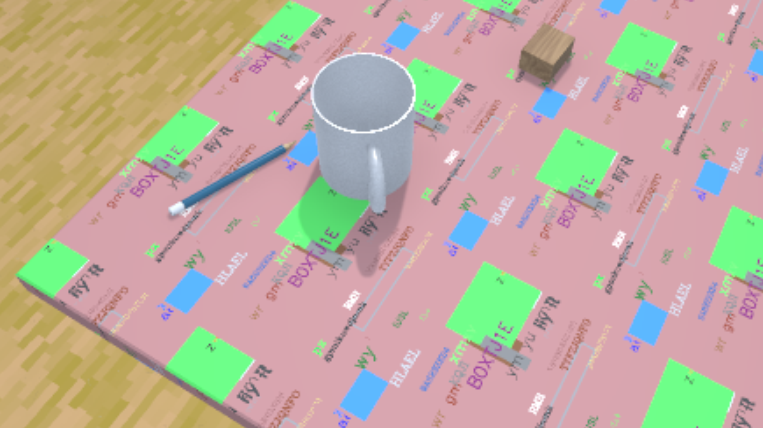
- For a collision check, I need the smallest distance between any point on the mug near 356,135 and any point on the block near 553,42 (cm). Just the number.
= 13.7
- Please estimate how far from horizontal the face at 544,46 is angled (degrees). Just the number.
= 0
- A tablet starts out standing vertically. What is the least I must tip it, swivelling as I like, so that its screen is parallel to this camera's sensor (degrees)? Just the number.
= 59
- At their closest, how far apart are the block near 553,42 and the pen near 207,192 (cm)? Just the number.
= 21.8
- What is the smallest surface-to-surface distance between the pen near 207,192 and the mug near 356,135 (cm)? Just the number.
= 2.3
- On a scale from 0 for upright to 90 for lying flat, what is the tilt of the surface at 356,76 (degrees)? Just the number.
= 0
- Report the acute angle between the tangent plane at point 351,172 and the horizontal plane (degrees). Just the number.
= 90
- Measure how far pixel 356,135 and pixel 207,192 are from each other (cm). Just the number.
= 14.7
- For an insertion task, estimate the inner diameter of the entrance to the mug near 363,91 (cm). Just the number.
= 7.6
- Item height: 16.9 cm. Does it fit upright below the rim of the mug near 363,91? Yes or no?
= no
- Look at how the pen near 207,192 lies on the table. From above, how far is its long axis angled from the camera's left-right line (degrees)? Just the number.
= 37
